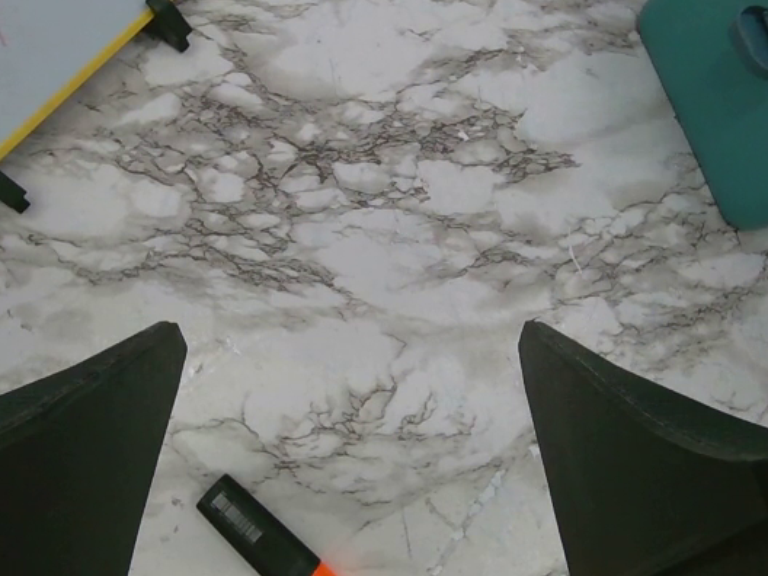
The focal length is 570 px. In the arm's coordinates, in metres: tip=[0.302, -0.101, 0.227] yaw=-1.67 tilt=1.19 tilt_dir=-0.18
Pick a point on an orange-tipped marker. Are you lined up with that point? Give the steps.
Orange-tipped marker: at (290, 568)
Going straight down, the gripper lands at: (302, 397)
Gap right in the picture ≈ -0.004 m
Gap up in the picture ≈ -0.093 m
Picture right, in the arm's axes = (cos(yaw), sin(yaw)) = (cos(-1.67), sin(-1.67)) = (-0.099, -0.995)
Picture up, in the arm's axes = (-sin(yaw), cos(yaw)) = (0.995, -0.099)
Move = gap right × picture right + gap up × picture up = -0.004 × (-0.099, -0.995) + (-0.093) × (0.995, -0.099) = (-0.092, 0.013) m
Target = tip + move = (0.302, -0.101) + (-0.092, 0.013) = (0.210, -0.088) m
Length of the move = √((-0.092)² + 0.013²) = 0.093 m
Lined up (within 0.02 m)? 0.093 ≥ 0.02, so no
